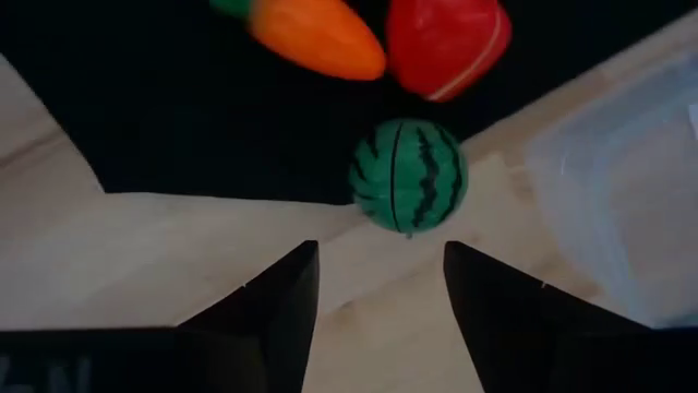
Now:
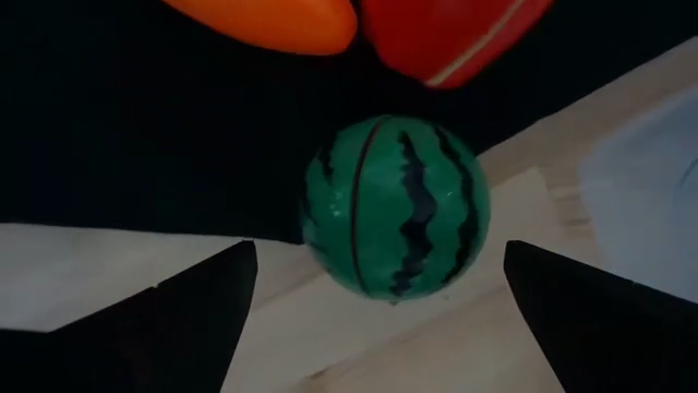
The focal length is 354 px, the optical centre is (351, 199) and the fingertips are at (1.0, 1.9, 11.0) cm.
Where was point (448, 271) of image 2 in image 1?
[446, 209]
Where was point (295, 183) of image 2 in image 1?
[344, 163]
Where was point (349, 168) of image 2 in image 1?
[388, 148]
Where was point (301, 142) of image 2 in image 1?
[348, 136]
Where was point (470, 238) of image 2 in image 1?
[458, 189]
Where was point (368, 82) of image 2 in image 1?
[389, 96]
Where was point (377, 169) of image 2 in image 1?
[405, 149]
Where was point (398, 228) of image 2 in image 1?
[418, 182]
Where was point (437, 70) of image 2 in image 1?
[435, 90]
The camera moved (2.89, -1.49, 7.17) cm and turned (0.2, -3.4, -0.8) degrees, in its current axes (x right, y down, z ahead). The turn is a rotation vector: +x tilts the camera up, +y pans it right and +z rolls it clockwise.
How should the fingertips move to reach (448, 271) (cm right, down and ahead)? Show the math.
Same point in image 1: (446, 209)
Lens distortion: small
With the camera's turn undone = (446, 209) rotated by (-0.2, 3.4, 0.8) degrees = (469, 212)
Disparity in y = 212 − 271 = -59 px
Pixels from centre = 212 − 199 = 13 px
Depth = (focal length × move down − pixels from centre × move ahead) ÷ disparity = (354 × (-1.49) − 13 × 7.17) ÷ (-59) = (-527.46 − 93.21) ÷ (-59) = -620.67 ÷ (-59) = 10.5 cm
Right of the camera = (x − centre x) × depth ÷ focal length = (448 − 351) × 10.5 ÷ 354 = 2.9 cm
Down from the camera = (y − centre y) × depth ÷ focal length = (271 − 199) × 10.5 ÷ 354 = 2.1 cm
From the fingertips = (right, down, depth) − fingertips = (2.9, 2.1, 10.5) − (1.0, 1.9, 11.0) = (1.9, 0.2, -0.5) cm
Would closing now pinch that exact spot? yes
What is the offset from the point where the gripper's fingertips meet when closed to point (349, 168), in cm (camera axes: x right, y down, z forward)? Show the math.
Same point in image 1: (388, 148)
Lens distortion: small
With the camera's turn undone = (388, 148) rotated by (-0.2, 3.4, 0.8) degrees = (410, 150)
Disparity in x = 410 − 349 = 61 px
Pixels from centre = 410 − 351 = 59 px
Depth = (focal length × move right − pixels from centre × move ahead) ÷ disparity = (354 × 2.89 − 59 × 7.17) ÷ 61 = (1023.06 − 423.03) ÷ 61 = 600.03 ÷ 61 = 9.8 cm
Right of the camera = (x − centre x) × depth ÷ focal length = (349 − 351) × 9.8 ÷ 354 = -0.1 cm
Down from the camera = (y − centre y) × depth ÷ focal length = (168 − 199) × 9.8 ÷ 354 = -0.9 cm
From the fingertips = (right, down, depth) − fingertips = (-0.1, -0.9, 9.8) − (1.0, 1.9, 11.0) = (-1.1, -2.8, -1.2) cm
Would closing now pinch that exact spot? no
